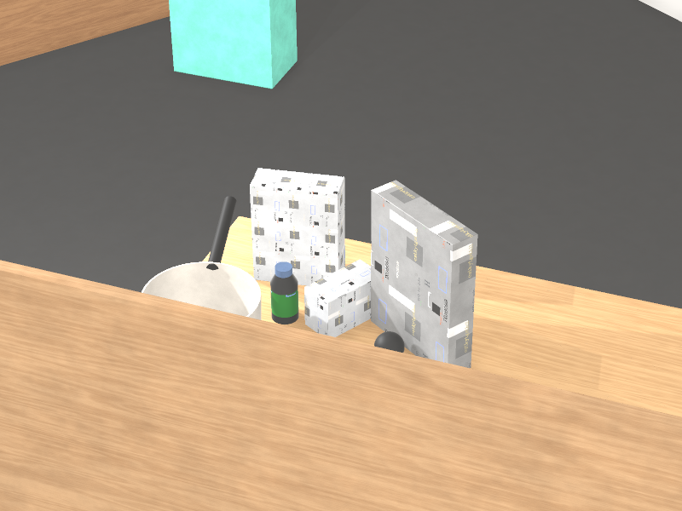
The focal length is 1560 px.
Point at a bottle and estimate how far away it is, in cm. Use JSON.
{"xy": [284, 295], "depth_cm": 266.2}
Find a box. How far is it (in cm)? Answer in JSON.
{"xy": [297, 224], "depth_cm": 272.0}
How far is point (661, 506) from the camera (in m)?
1.803
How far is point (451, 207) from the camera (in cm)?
469.0
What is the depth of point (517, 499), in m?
1.881
